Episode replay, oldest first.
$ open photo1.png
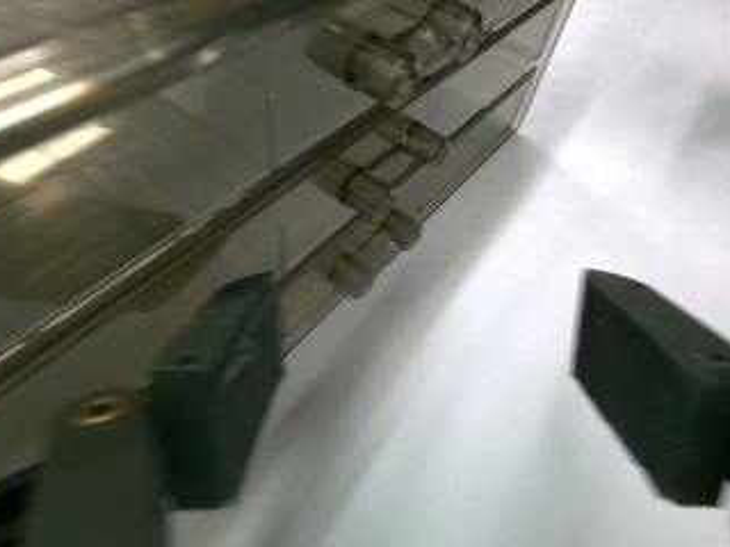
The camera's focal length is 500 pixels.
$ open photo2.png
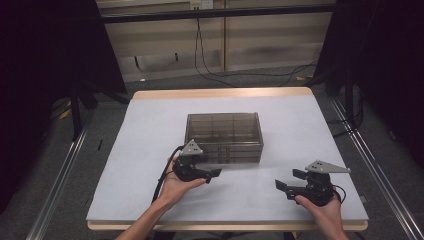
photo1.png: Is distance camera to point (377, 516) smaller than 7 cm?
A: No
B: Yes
A
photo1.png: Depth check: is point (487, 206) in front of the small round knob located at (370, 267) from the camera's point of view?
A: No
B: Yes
A
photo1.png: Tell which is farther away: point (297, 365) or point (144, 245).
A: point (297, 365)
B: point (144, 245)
A
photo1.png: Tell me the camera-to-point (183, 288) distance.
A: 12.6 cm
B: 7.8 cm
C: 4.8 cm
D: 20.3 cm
B
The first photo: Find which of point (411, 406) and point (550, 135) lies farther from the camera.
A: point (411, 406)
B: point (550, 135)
B
